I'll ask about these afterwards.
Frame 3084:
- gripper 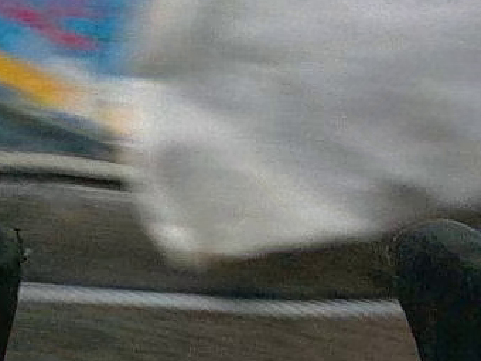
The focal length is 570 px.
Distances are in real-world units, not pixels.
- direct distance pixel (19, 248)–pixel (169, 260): 16 centimeters
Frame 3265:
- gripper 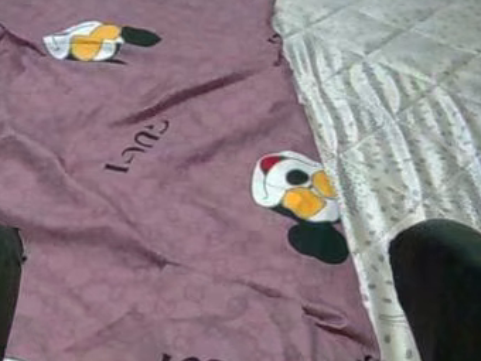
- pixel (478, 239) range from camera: 9 centimeters
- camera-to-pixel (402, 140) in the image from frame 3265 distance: 65 centimeters
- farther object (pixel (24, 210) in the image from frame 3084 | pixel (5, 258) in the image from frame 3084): pixel (24, 210) in the image from frame 3084
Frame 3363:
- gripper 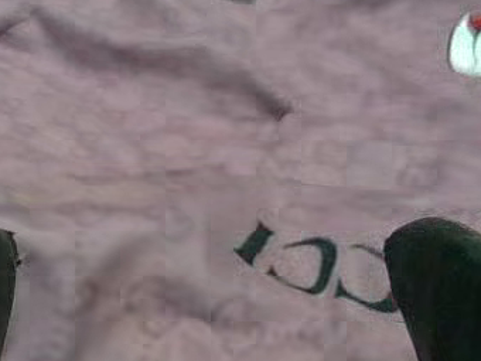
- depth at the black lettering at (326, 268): 17 centimeters
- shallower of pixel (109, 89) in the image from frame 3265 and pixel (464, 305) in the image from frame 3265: pixel (464, 305) in the image from frame 3265
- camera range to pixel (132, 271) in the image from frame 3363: 15 centimeters
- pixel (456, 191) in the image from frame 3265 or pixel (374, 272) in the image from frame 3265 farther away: pixel (456, 191) in the image from frame 3265
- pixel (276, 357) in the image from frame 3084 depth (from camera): 34 centimeters
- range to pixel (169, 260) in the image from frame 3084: 25 centimeters
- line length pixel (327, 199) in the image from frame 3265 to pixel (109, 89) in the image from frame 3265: 26 centimeters
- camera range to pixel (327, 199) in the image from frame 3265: 55 centimeters
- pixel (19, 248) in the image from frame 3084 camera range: 9 centimeters
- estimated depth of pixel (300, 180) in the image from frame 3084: 23 centimeters
